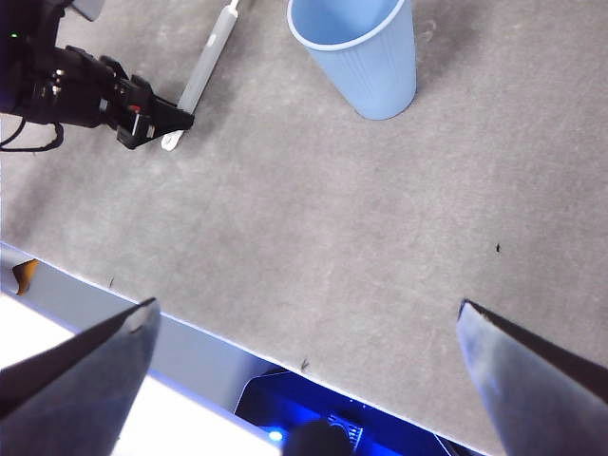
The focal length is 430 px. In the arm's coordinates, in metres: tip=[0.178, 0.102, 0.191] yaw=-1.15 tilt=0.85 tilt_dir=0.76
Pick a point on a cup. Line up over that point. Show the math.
Cup: at (360, 52)
Spot straight below the gripper: (403, 367)
Offset right in the image ≈ 0.004 m
Offset up in the image ≈ 0.177 m
Image right, in the arm's axes = (cos(yaw), sin(yaw)) = (cos(-1.15), sin(-1.15)) = (0.408, -0.913)
Image up, in the arm's axes = (-sin(yaw), cos(yaw)) = (0.913, 0.408)
Move = offset right × image right + offset up × image up = 0.004 × (0.408, -0.913) + 0.177 × (0.913, 0.408) = (0.163, 0.069) m
Target = tip + move = (0.178, 0.102) + (0.163, 0.069) = (0.341, 0.171) m
Distance to move = √(0.163² + 0.069²) = 0.177 m
Lined up to begin with (within 0.02 m)? 0.177 ≥ 0.02, so no
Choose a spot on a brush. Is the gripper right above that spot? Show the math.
Brush: at (204, 66)
Spot straight below the gripper: (403, 367)
Offset right in the image ≈ -0.182 m
Offset up in the image ≈ 0.304 m
Image right, in the arm's axes = (cos(yaw), sin(yaw)) = (cos(-1.15), sin(-1.15)) = (0.408, -0.913)
Image up, in the arm's axes = (-sin(yaw), cos(yaw)) = (0.913, 0.408)
Move = offset right × image right + offset up × image up = -0.182 × (0.408, -0.913) + 0.304 × (0.913, 0.408) = (0.203, 0.290) m
Target = tip + move = (0.178, 0.102) + (0.203, 0.290) = (0.381, 0.392) m
Distance to move = √(0.203² + 0.290²) = 0.354 m
Lined up (within 0.02 m)? 0.354 ≥ 0.02, so no
